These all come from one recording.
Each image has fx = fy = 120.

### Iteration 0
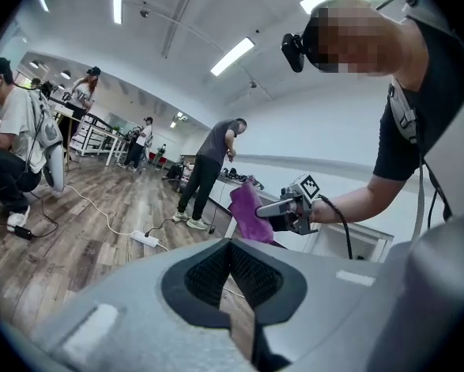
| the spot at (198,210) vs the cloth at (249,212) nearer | The cloth at (249,212). |
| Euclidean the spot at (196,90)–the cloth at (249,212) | 13ft. |

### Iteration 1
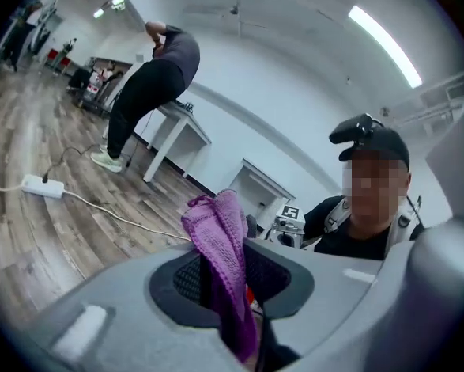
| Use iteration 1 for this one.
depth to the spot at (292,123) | 5ft. |
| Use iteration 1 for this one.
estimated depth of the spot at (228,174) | 6ft. |

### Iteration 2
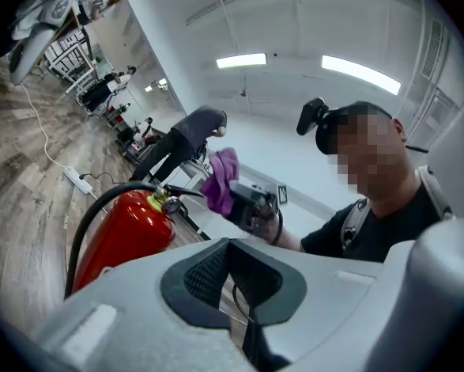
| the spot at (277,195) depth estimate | 1ft. |
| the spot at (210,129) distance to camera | 4ft. |
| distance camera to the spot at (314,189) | 6ft. |
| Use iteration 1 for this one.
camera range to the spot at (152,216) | 2ft. |
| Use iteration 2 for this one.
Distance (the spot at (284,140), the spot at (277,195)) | 8ft. |
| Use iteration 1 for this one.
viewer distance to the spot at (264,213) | 6ft. |
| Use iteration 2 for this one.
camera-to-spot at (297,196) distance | 6ft. |
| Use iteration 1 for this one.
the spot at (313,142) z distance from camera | 6ft. |
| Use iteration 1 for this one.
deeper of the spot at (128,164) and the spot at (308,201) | The spot at (308,201). |
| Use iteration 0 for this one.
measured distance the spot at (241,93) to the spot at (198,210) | 11ft. |
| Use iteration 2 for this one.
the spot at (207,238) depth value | 6ft. |
